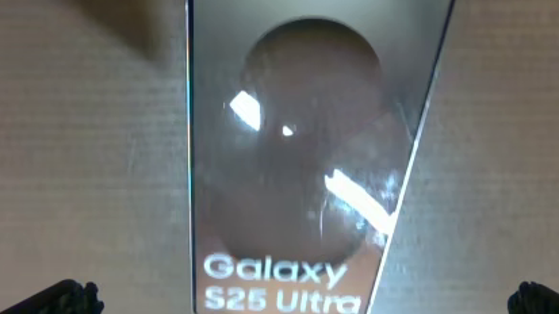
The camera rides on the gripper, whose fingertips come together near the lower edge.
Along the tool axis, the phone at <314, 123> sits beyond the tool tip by 0.06 m.
